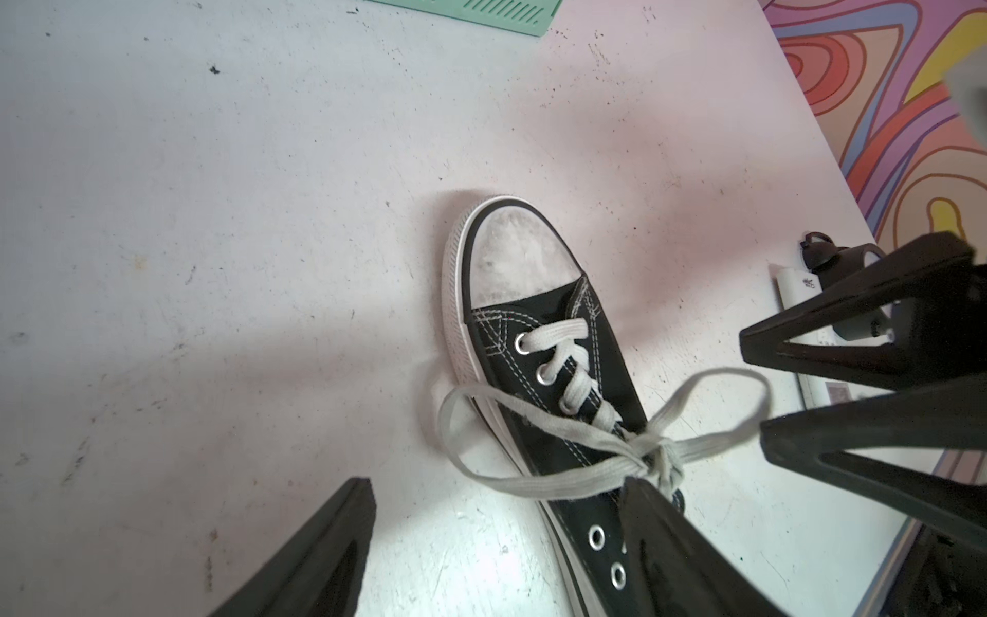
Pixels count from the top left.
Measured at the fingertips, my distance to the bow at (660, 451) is nine centimetres.
